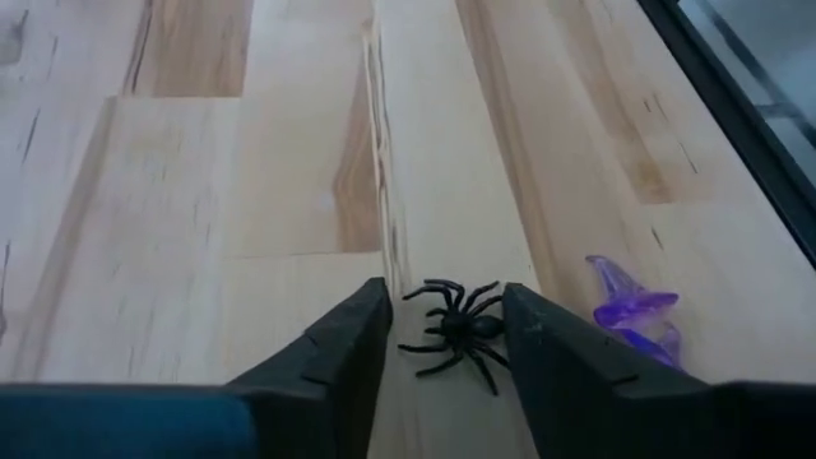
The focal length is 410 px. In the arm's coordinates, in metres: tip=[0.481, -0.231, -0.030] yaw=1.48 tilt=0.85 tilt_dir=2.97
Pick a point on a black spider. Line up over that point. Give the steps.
Black spider: pixel (455, 330)
Where the gripper would land: (445, 311)
Gap right in the picture ≈ 0.003 m
Gap up in the picture ≈ -0.005 m
Picture right, in the arm's axes = (cos(yaw), sin(yaw)) = (cos(1.48), sin(1.48)) = (0.091, 0.996)
Picture up, in the arm's axes = (-sin(yaw), cos(yaw)) = (-0.996, 0.091)
Move = gap right × picture right + gap up × picture up = 0.003 × (0.091, 0.996) + (-0.005) × (-0.996, 0.091) = (0.005, 0.003) m
Goal = tip + move = (0.481, -0.231) + (0.005, 0.003) = (0.486, -0.228) m
Distance to move = √(0.005² + 0.003²) = 0.006 m
Lined up to begin with (within 0.02 m)? 0.006 < 0.02, so yes
